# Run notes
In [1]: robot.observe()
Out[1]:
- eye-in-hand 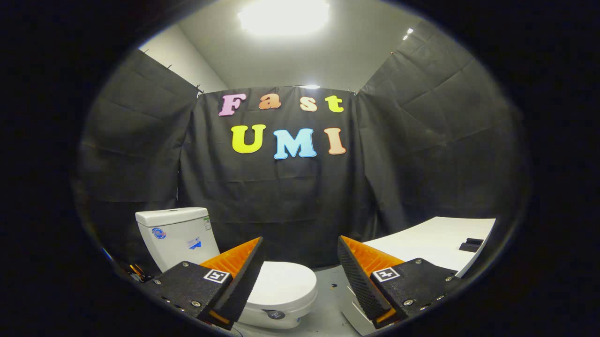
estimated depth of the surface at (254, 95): 1.33 metres.
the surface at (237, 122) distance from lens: 1.23 metres.
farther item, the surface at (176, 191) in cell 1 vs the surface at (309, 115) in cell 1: The surface at (309, 115) in cell 1.
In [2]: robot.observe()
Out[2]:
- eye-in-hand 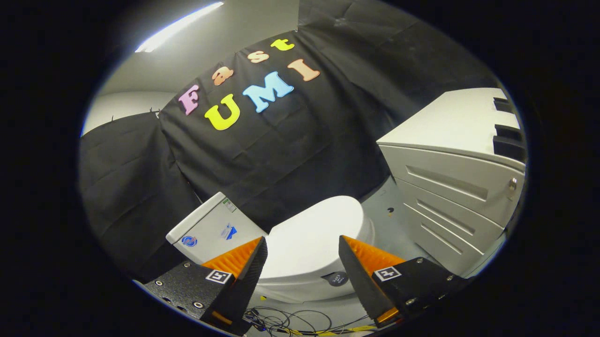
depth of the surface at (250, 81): 0.99 metres.
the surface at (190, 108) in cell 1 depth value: 1.09 metres.
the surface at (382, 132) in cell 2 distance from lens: 1.02 metres.
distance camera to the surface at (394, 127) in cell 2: 0.88 metres.
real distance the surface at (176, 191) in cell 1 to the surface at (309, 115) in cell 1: 1.44 metres.
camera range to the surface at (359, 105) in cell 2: 0.99 metres.
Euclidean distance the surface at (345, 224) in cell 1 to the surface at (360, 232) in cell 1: 0.17 metres.
